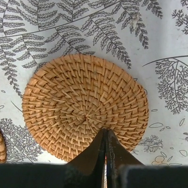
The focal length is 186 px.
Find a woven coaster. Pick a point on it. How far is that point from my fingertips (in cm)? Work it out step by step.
Where the fingertips would meet: at (106, 133), depth: about 14.9 cm
Woven coaster: at (84, 101), depth: about 14.0 cm
Forward = object depth - fingertip depth = 14.0 - 14.9 = -0.9 cm
Right of the fingertips: about -1.6 cm
Down from the fingertips: about -2.5 cm
Total distance = sqrt(forward^2 + right^2 + down^2) = sqrt((-0.9)^2 + (-1.6)^2 + (-2.5)^2) = 3.1 cm
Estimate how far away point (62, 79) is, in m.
0.134
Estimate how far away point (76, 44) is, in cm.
12.9
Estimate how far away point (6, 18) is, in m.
0.124
